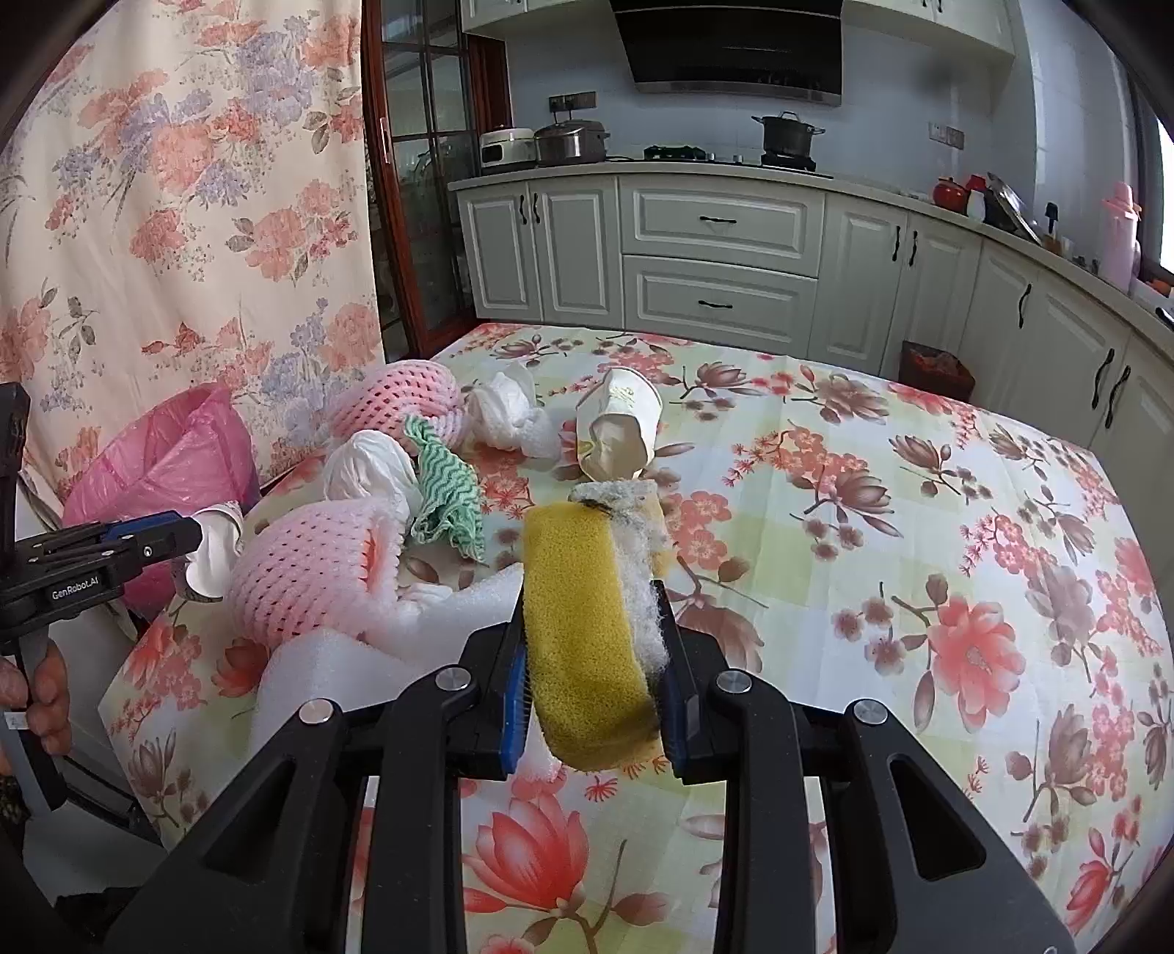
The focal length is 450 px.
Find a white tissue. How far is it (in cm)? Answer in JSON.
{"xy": [503, 409], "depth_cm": 30.7}
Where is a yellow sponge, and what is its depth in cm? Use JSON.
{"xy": [596, 710], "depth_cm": 8.2}
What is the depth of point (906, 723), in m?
0.153
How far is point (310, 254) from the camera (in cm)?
54.0
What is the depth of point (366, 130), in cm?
127.0
